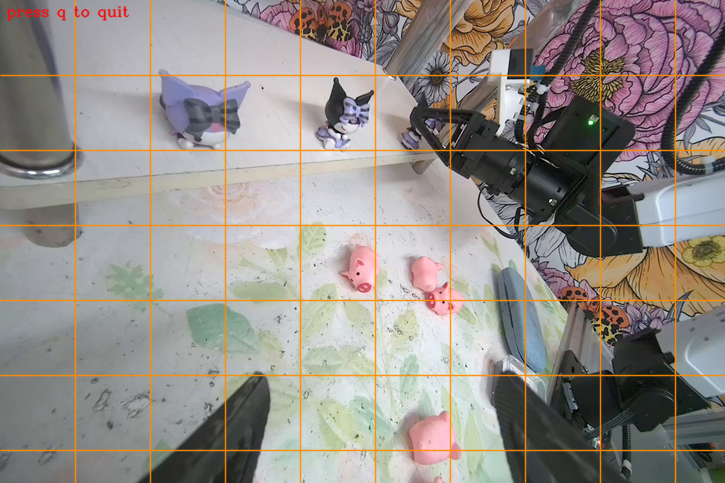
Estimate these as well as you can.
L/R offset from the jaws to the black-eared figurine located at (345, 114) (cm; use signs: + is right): -3.2
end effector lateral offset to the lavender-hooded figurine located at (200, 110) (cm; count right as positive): -10.3
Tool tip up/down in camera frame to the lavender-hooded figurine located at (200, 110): up
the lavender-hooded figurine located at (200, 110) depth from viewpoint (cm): 15.8
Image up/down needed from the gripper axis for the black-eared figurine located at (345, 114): up
